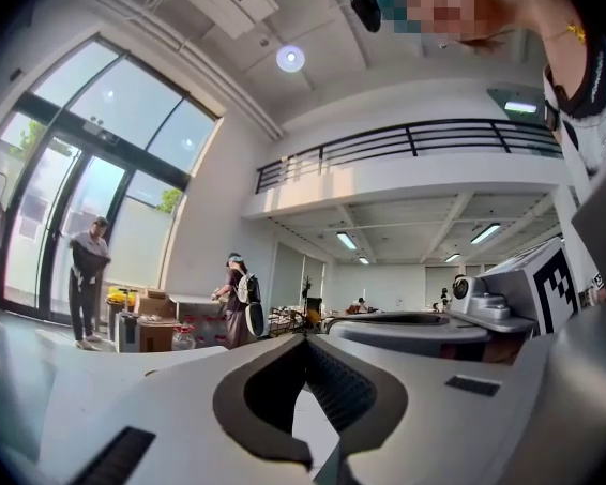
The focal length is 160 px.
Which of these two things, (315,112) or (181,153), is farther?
(315,112)

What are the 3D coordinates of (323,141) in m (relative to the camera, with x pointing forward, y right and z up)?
(3.002, 0.416, 2.056)

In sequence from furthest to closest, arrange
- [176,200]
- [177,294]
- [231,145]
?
[231,145] > [176,200] > [177,294]

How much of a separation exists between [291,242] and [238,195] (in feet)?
7.075

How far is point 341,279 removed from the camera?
6498mm

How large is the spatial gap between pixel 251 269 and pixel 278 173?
2.168 meters

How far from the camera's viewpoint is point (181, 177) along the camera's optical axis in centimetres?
241.0

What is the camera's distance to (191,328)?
147.7 cm

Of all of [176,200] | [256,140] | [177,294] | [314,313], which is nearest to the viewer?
[177,294]

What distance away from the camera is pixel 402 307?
5.277m

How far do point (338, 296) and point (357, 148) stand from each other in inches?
215.69

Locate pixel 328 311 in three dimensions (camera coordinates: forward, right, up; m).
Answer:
(6.372, 1.053, -2.876)

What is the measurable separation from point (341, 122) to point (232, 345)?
4512mm

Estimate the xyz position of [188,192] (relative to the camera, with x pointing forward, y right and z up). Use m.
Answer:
(2.378, -1.929, 0.873)

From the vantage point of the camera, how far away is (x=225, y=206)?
2999 millimetres

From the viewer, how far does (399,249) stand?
16.639 feet

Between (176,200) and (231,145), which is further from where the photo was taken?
(231,145)

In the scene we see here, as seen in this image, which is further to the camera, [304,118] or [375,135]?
[304,118]

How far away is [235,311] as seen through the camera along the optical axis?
2017 mm

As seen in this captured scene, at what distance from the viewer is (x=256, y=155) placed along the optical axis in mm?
3714

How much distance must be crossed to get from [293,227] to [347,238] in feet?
4.916

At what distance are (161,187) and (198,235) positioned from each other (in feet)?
3.506

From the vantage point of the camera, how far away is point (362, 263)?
631.2cm
